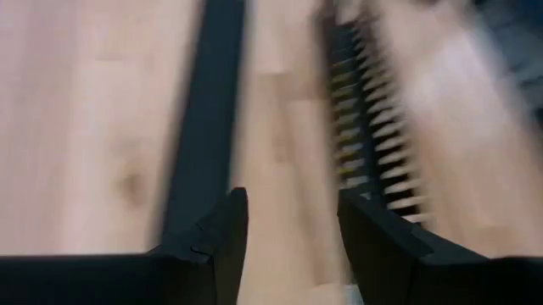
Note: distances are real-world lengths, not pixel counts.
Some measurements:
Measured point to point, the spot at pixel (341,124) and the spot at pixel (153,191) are 18.0 centimetres apart.
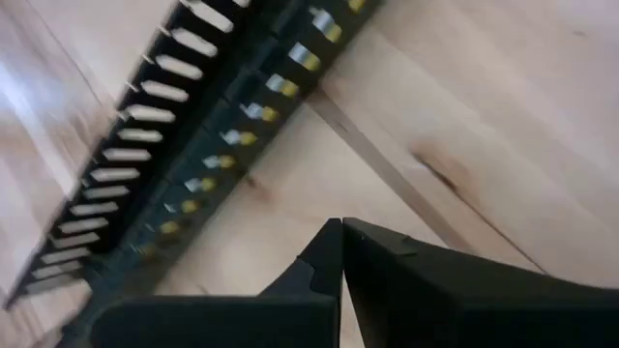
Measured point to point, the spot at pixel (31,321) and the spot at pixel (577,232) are 37.9 centimetres apart.
